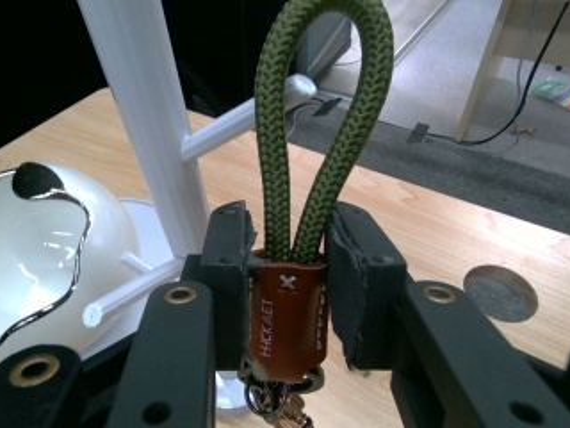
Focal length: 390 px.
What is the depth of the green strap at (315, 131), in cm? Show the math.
Physical size ≈ 2.3 cm
Edges: (257, 131), (369, 131)
Size in the image = 369 − 257 = 112 px
Depth = focal length × physical size / size in the image = 390 × 2.3 / 112 = 8.0 cm
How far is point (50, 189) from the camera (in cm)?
22.9
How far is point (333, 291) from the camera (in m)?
0.089
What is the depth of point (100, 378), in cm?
6.5
